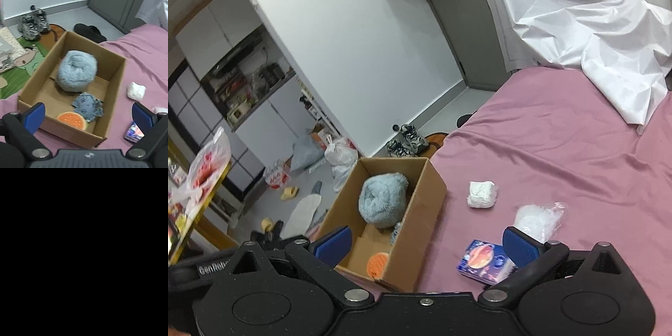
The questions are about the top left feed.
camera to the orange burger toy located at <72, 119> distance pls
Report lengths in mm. It's about 302 mm away.
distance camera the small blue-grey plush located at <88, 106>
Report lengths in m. Maybe 0.331 m.
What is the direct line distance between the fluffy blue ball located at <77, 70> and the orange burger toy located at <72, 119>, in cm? roughly 9.5 cm
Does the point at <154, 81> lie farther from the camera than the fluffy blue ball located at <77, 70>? yes
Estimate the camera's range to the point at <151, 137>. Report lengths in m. 0.072 m, roughly.
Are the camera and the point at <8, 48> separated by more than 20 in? yes
